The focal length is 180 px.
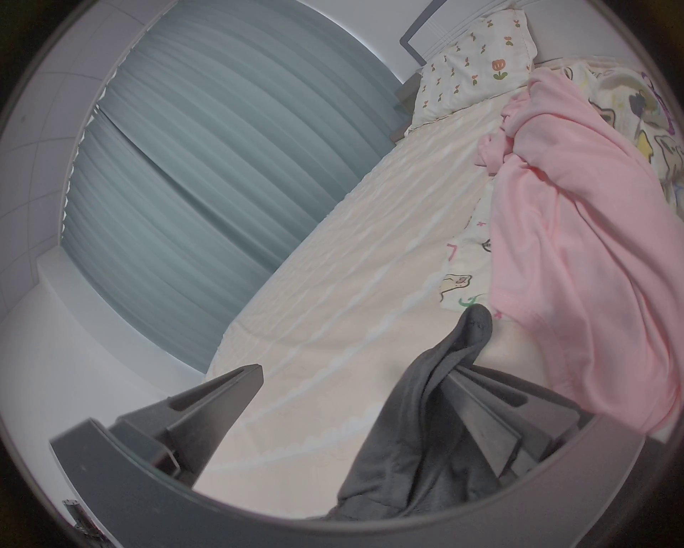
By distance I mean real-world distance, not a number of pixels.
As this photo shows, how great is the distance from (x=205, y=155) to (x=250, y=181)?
377mm

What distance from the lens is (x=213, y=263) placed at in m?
1.242

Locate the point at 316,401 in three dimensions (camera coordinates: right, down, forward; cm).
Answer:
(-2.8, 14.4, 18.5)

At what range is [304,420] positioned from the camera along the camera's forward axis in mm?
176

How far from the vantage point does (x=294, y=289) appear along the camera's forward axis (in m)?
0.517

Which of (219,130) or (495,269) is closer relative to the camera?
(495,269)

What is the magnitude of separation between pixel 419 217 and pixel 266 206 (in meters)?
1.141

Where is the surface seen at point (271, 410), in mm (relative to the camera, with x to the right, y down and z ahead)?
(-105, 203, 227)

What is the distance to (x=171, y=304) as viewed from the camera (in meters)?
1.318

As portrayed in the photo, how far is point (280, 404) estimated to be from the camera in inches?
8.83

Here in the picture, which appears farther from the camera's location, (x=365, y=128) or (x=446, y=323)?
(x=365, y=128)

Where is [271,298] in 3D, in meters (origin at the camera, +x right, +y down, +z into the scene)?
(-0.256, 0.087, 0.654)

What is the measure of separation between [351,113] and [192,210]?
50.17 inches

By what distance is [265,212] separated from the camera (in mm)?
1170

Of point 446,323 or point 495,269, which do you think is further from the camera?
point 446,323

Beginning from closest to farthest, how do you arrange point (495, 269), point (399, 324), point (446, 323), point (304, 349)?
point (495, 269), point (446, 323), point (399, 324), point (304, 349)

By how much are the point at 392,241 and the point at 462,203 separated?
11.8cm

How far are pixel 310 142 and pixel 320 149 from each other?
79 mm

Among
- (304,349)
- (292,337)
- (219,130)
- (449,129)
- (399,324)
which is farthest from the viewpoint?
(219,130)

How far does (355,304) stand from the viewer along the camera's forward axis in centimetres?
25.5

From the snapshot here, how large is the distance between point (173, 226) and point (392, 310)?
1.624 metres

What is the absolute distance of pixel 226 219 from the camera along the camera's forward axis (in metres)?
1.131

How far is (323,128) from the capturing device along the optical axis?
0.996 meters
